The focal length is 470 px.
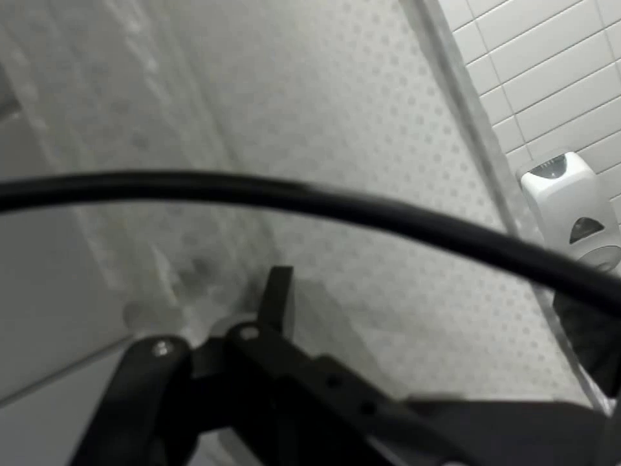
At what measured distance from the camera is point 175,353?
0.345 ft

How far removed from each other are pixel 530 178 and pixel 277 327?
1.112 metres

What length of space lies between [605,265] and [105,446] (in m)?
1.243

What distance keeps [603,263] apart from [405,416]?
121.2 cm

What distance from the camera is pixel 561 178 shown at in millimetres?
1033

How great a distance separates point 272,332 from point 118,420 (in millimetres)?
39

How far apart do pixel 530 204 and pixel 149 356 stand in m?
1.129

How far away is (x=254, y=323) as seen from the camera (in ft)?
0.385

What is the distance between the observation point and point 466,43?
98.8 cm

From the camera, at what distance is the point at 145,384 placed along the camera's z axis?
9.6 centimetres

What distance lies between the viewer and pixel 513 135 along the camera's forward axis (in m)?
1.070

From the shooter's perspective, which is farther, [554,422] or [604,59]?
[604,59]

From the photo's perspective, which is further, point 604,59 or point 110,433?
point 604,59

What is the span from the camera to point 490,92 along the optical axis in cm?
103.0

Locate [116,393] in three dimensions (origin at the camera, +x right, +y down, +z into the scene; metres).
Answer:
(-0.037, 0.031, 0.093)

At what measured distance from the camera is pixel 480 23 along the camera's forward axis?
970 mm

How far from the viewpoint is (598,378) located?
0.419 feet

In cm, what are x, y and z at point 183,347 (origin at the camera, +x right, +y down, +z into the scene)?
(-2.8, 2.6, 10.8)

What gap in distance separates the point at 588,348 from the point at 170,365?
0.377 feet

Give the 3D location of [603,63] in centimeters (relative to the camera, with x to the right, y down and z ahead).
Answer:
(62.8, -36.3, 98.3)
